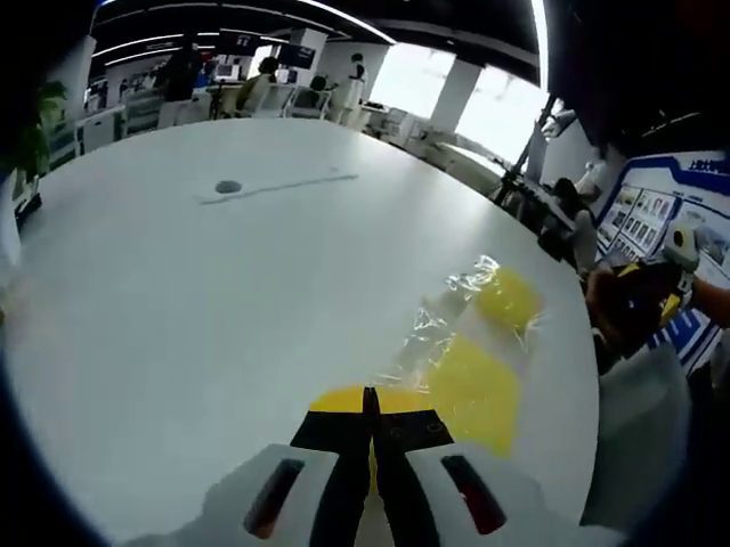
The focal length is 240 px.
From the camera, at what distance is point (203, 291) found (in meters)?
0.16

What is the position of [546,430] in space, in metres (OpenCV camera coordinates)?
(0.175, 0.156, 0.152)

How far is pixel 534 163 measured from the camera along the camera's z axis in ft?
2.27

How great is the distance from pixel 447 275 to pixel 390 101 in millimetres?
5539

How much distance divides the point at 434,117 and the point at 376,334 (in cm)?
516.9

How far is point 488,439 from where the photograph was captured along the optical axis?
0.14 m

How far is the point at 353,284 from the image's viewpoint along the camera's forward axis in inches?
8.83

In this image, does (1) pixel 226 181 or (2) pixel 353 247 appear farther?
(1) pixel 226 181

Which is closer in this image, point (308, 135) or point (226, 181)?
point (226, 181)

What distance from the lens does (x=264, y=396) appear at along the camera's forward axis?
12.5 cm

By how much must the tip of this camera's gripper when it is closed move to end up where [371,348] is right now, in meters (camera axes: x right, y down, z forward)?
(0.003, 0.007, 0.055)

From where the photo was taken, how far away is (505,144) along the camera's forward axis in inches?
137.86

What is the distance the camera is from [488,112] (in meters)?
3.42

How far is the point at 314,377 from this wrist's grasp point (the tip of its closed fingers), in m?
0.05

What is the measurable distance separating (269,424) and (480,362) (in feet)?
0.59

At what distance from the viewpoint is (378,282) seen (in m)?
0.24

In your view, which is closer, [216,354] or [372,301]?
[216,354]

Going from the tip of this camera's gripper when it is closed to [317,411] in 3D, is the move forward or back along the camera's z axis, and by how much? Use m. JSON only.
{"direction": "back", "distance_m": 0.044}

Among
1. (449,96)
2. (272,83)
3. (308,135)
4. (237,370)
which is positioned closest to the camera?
(237,370)

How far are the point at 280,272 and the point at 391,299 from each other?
0.11m

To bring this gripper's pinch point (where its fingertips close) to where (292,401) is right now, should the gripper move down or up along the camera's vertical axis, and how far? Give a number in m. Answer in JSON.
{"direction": "down", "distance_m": 0.029}

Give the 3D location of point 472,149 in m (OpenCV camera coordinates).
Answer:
(1.952, -2.352, 3.869)

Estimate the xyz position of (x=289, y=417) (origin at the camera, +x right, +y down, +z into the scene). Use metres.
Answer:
(-0.049, 0.087, 0.121)

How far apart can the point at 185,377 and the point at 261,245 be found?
148 millimetres

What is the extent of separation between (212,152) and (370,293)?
0.44 m

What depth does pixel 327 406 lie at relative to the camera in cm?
8.5

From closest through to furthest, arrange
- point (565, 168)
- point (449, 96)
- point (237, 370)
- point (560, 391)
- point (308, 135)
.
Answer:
1. point (237, 370)
2. point (560, 391)
3. point (308, 135)
4. point (565, 168)
5. point (449, 96)
